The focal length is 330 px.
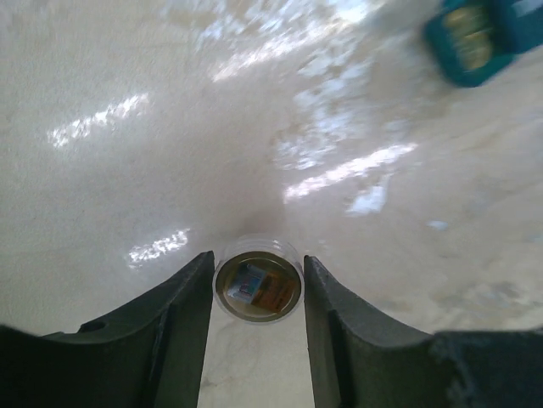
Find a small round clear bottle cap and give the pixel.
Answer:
(258,289)

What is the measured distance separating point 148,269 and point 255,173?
0.264 ft

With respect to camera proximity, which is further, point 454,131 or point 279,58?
point 454,131

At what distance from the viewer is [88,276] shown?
0.182 meters

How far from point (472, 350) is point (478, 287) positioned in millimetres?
220

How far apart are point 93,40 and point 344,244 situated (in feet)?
0.545

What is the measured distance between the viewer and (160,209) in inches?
6.97

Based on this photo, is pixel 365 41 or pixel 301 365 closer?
pixel 365 41

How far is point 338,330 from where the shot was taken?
0.073 meters

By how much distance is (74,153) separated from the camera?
16.4 cm

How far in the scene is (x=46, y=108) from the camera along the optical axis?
0.516 ft

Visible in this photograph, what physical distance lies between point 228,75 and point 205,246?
0.092 metres

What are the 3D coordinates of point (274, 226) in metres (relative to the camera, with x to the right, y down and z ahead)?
(-0.001, 0.011, 0.188)

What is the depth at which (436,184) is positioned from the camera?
0.632 feet

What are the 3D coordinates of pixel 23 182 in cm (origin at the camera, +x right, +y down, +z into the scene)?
(-12.8, -1.2, 16.5)

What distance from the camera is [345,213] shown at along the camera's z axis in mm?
191

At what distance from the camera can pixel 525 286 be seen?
0.221m
